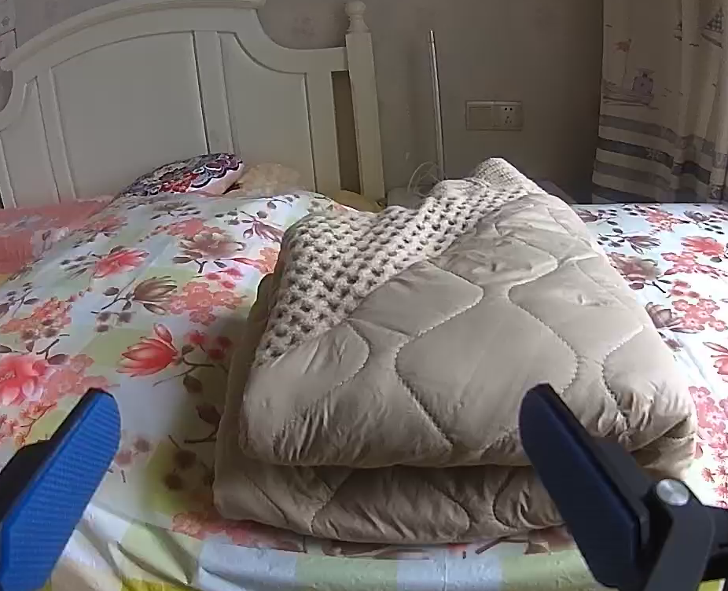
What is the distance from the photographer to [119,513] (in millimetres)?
261

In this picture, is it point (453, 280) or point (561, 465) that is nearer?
point (561, 465)

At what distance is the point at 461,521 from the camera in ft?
0.78

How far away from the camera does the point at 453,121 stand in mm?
1330

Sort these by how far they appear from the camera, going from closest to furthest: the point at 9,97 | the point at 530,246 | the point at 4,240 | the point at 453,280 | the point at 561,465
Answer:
the point at 561,465 → the point at 453,280 → the point at 530,246 → the point at 4,240 → the point at 9,97

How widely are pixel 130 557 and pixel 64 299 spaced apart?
1.011ft

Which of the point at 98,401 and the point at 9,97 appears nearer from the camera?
the point at 98,401

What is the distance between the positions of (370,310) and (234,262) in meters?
0.33

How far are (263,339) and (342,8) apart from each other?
4.126 feet

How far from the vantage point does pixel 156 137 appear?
1.34 m

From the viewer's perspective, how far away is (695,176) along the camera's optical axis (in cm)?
85.4

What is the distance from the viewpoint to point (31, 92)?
1281mm

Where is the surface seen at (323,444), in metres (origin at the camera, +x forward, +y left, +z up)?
(0.217, 0.018, -0.069)

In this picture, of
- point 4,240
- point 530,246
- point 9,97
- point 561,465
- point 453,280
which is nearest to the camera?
point 561,465

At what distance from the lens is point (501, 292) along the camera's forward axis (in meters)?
0.25

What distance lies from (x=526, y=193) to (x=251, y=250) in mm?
327

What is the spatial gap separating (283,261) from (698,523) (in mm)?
276

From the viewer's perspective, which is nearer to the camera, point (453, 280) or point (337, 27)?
point (453, 280)

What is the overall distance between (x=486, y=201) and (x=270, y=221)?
364 mm

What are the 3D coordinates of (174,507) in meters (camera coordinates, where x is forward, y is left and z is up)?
(0.271, 0.116, -0.137)

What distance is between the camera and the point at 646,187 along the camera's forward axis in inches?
40.23

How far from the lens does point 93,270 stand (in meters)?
0.50

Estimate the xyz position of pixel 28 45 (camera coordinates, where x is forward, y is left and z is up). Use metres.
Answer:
(1.200, 1.134, 0.841)
